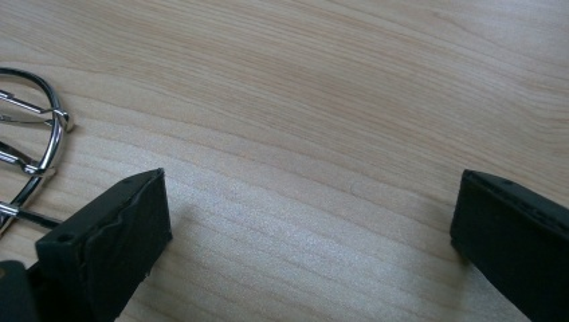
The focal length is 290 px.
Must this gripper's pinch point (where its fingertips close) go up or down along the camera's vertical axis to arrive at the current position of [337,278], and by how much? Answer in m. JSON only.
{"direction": "down", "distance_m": 0.031}

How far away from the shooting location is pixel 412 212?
0.103 m

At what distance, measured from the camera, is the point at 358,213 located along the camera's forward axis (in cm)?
10.3

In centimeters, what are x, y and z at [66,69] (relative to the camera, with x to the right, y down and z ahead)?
(-10.1, -4.2, 13.4)

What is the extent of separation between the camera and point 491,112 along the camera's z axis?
4.85 inches

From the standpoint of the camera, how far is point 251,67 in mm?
134

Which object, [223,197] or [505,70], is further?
[505,70]

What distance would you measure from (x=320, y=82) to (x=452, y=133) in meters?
0.059

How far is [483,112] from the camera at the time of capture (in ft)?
0.404

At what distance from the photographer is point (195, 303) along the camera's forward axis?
90 mm

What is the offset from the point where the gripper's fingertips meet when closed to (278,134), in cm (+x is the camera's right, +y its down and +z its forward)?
(-1.1, -1.7, 0.5)

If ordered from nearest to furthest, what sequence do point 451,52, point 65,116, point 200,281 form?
point 200,281 < point 65,116 < point 451,52

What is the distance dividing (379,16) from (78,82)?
148 mm

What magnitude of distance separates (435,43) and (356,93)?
52mm

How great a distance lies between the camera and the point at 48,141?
0.115 m

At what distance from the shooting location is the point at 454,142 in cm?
11.6

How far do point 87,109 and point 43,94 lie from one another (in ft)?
0.077

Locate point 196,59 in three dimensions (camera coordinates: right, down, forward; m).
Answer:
(-0.041, -0.047, 0.136)

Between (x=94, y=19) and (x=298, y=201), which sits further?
(x=94, y=19)

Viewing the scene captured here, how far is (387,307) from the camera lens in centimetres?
9.0

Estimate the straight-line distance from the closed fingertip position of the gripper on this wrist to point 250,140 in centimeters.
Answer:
2.7

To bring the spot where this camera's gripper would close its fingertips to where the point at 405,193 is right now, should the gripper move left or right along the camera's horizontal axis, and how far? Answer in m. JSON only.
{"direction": "right", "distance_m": 0.036}

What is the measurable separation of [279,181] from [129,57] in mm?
96

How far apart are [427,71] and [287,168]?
0.081 metres

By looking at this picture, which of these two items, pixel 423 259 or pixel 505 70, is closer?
pixel 423 259

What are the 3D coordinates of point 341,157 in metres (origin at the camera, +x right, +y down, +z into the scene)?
(0.022, -0.001, 0.113)

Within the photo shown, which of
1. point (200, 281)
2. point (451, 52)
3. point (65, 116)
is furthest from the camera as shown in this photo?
point (451, 52)
